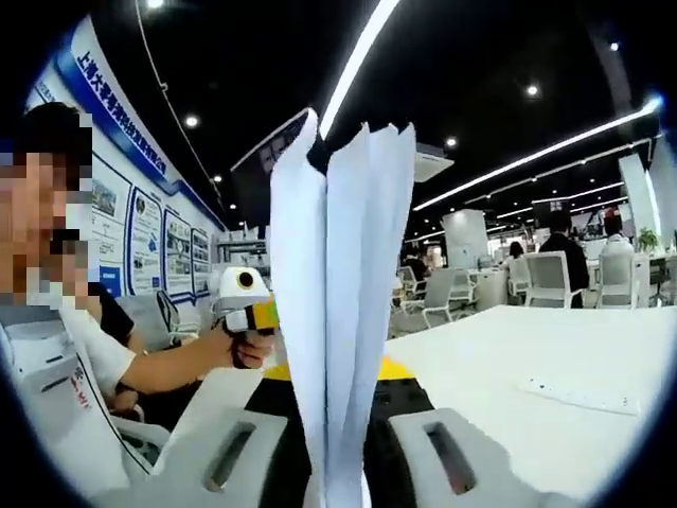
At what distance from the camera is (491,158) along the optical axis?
125.55 inches

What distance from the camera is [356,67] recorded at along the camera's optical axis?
1.344 metres

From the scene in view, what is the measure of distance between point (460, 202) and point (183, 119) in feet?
20.409

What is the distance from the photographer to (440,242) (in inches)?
206.30

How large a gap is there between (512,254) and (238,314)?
3.874 meters

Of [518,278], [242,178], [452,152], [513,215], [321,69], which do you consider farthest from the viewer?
[513,215]

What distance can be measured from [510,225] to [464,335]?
665.5cm

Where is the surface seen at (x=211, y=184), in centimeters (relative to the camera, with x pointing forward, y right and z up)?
(358.9, -240.9, 133.7)

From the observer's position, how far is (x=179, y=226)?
2.585 m

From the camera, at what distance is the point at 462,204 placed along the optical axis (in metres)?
5.399

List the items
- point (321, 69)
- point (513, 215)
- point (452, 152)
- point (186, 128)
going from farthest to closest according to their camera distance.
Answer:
point (513, 215) → point (452, 152) → point (186, 128) → point (321, 69)

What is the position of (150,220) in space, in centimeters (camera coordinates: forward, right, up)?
(175.9, -203.0, 37.8)

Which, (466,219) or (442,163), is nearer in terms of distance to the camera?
(442,163)

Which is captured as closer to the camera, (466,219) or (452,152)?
(452,152)

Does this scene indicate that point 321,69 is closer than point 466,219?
Yes

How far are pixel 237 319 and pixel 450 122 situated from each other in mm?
3411

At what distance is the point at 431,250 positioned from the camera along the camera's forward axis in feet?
16.841

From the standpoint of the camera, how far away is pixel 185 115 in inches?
73.23

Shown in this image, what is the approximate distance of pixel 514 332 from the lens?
1.616 feet

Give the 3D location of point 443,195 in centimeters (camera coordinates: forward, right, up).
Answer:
(462.4, 241.9, 135.4)

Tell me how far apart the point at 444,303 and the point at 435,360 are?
174.6cm

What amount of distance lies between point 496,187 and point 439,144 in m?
2.770

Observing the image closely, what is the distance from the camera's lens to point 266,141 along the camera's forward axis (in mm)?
840
